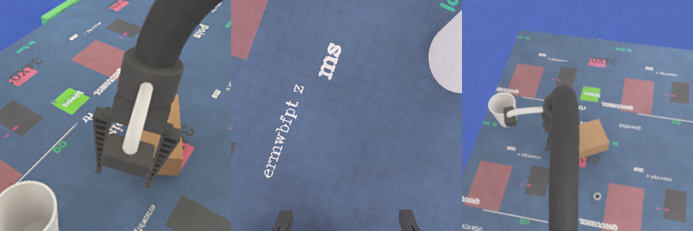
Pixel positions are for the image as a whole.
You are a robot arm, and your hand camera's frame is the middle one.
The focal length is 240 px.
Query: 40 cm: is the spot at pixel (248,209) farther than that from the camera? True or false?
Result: false
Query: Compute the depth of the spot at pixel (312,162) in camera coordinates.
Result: 17.9 cm
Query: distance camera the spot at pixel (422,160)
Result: 19.0 cm
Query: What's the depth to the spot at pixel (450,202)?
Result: 19.5 cm
